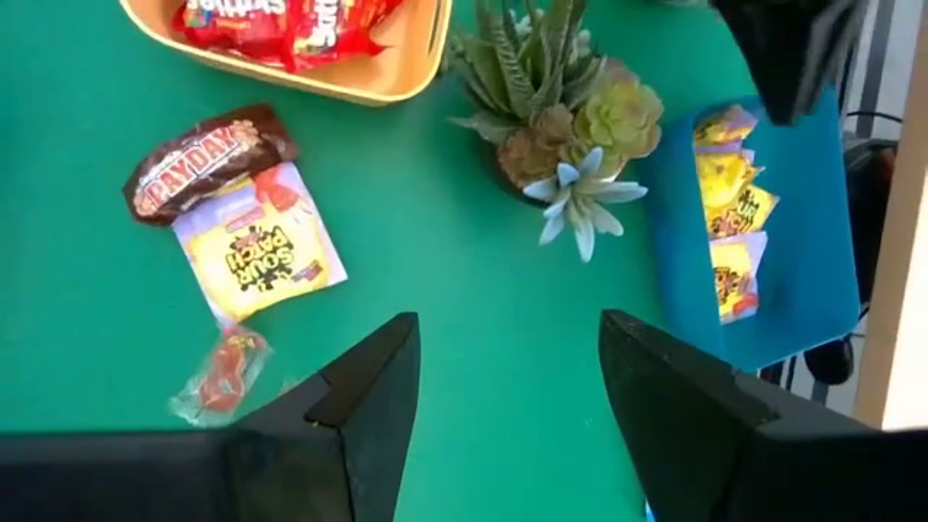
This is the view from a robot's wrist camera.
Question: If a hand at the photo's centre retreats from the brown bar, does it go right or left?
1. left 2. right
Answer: 2

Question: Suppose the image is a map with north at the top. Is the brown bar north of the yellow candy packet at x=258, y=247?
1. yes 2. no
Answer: 1

